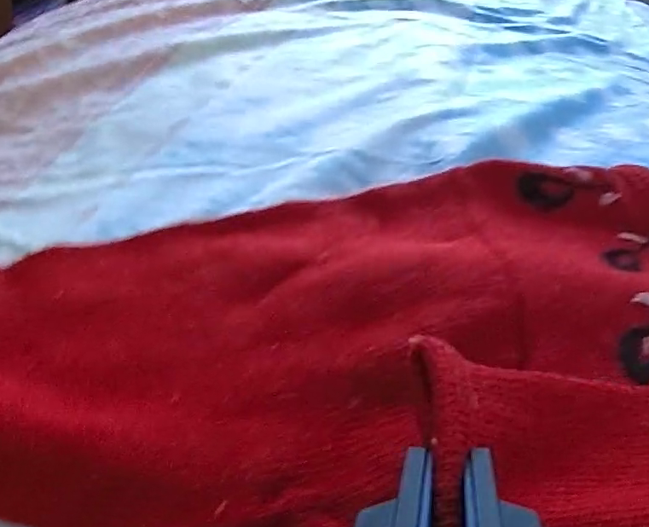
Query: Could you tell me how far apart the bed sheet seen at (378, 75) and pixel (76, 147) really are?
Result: ~21.5 cm
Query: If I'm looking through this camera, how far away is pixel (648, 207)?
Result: Close to 23.4 cm.
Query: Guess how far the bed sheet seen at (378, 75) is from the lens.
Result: I'd estimate 36.9 cm.
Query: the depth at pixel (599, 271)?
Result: I'd say 19.7 cm.
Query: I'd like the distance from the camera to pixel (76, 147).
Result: It's roughly 29.4 cm from the lens.
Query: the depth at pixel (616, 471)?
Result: It's 11.9 cm away.
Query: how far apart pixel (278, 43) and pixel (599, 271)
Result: That's roughly 34.0 cm.
